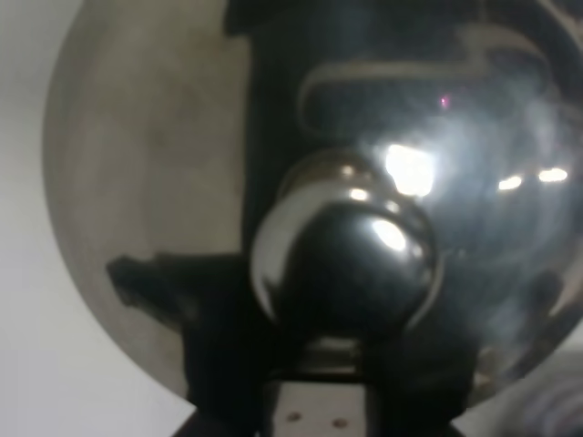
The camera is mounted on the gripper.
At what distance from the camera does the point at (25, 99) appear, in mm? About 247 mm
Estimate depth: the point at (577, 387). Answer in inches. About 8.8 in
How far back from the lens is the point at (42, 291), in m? About 0.283 m
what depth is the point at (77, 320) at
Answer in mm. About 283 mm
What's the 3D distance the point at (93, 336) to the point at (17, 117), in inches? About 4.4 in
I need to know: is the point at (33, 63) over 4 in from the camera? Yes
